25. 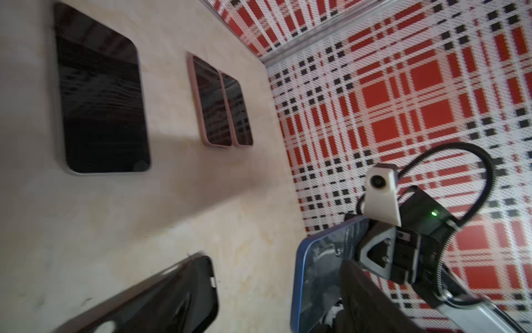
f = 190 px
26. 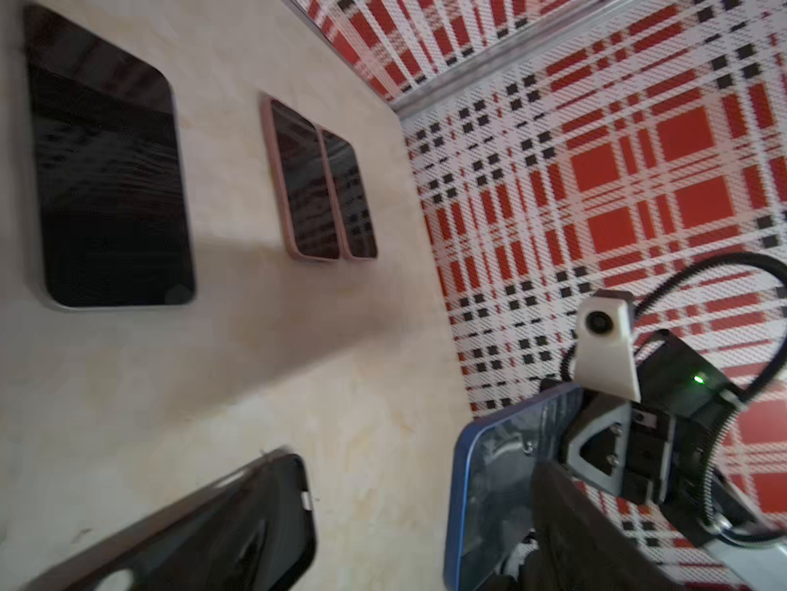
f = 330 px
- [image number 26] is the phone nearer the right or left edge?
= left
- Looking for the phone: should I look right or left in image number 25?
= left
